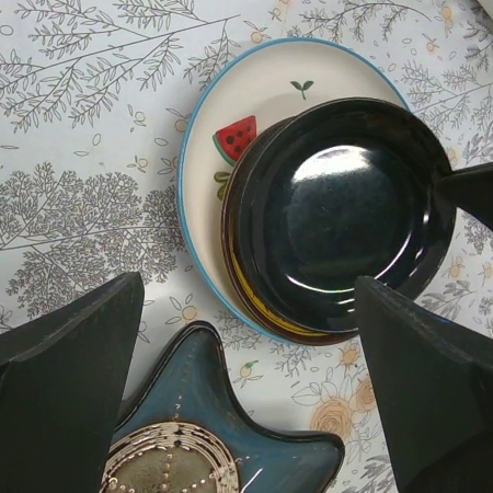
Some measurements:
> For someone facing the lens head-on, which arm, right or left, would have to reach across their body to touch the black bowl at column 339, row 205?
right
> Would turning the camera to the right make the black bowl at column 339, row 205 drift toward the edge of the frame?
no
